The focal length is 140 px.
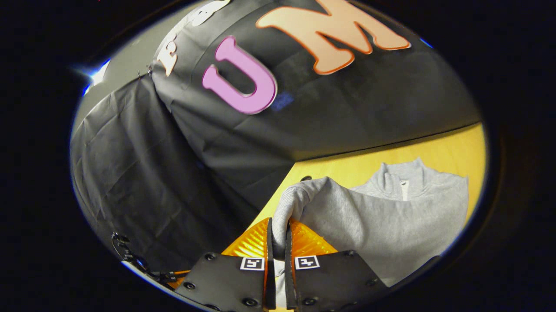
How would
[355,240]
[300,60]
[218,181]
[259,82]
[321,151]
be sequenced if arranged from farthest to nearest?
1. [218,181]
2. [321,151]
3. [259,82]
4. [300,60]
5. [355,240]

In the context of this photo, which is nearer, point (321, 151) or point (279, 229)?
point (279, 229)

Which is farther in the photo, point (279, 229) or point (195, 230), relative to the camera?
point (195, 230)

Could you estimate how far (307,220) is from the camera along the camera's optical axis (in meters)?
0.143

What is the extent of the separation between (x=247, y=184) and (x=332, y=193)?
60.6 centimetres

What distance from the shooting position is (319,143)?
487 mm

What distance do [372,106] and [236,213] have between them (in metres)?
0.873

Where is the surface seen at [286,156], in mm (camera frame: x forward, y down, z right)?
(605, -15, 35)

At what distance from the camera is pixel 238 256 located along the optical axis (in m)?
0.064

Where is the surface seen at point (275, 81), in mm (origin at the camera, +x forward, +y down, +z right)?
(368, -273, -9)

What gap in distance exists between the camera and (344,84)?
0.300 m

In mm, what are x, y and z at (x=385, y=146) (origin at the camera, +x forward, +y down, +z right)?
(374, -51, 370)

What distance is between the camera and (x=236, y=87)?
427mm

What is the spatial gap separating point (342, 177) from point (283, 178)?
0.997ft

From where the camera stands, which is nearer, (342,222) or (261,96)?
(342,222)

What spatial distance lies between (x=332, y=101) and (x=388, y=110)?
0.574 ft

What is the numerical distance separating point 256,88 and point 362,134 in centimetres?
38.5

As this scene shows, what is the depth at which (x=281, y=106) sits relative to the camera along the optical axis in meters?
0.430

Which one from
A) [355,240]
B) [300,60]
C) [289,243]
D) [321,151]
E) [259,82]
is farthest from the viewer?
[321,151]

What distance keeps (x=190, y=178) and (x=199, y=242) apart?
410 mm

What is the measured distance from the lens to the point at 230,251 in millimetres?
72

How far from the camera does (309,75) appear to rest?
0.331 metres

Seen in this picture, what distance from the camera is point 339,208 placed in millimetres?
164
